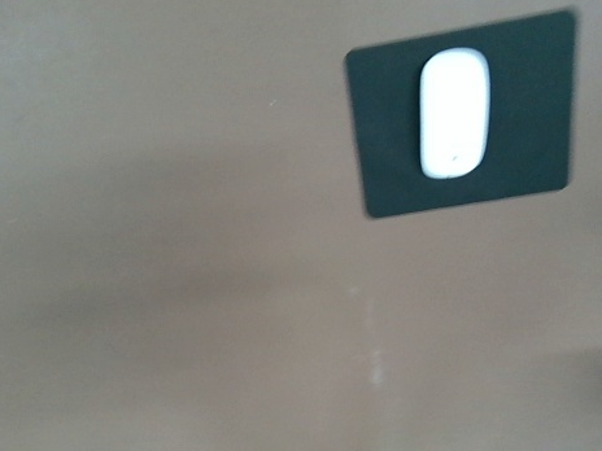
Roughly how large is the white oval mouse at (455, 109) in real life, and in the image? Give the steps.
True size ≈ 11.4 cm
Endpoints: (455, 48), (455, 176)
Apparent size = 176 - 48 = 128 px
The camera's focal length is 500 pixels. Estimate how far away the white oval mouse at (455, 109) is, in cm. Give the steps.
Depth = focal length * true size / apparent size = 500 * 11.4 / 128 = 44.5 cm
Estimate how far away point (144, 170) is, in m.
0.509
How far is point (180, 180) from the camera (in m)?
0.513
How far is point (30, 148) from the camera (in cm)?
50.2
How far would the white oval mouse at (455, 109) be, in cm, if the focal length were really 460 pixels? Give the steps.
Depth = focal length * true size / apparent size = 460 * 11.4 / 128 = 41.0 cm
